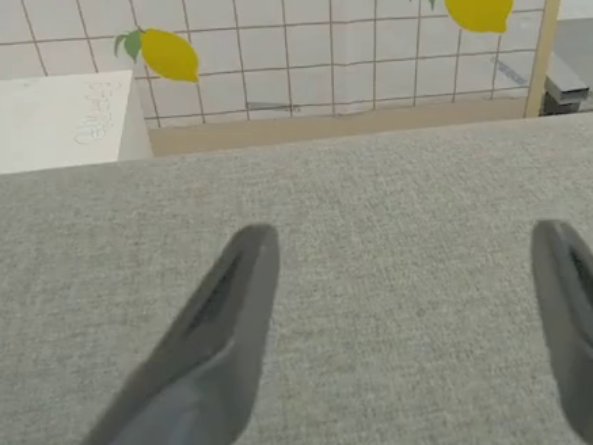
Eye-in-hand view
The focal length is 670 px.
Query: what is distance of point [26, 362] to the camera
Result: I'd estimate 6.2 in.
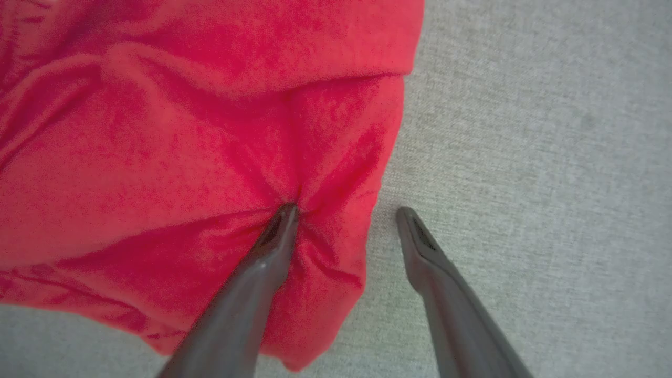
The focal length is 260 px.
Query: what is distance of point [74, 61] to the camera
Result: I'd estimate 3.4 in.
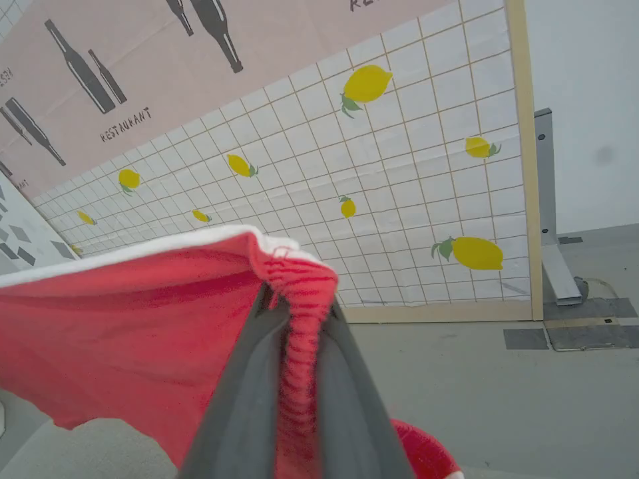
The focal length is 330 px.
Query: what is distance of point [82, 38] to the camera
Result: I'd estimate 21.6 in.
